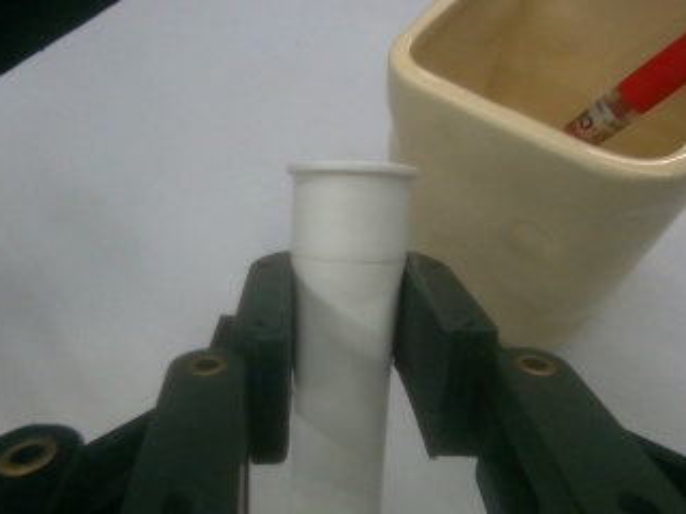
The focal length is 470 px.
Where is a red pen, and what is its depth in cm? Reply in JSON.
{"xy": [665, 67], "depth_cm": 12.6}
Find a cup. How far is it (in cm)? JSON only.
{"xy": [537, 225], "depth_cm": 12.3}
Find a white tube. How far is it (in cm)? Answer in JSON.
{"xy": [346, 290], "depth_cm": 7.8}
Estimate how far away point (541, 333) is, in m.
0.170
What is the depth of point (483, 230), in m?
0.142
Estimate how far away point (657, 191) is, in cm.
9.8
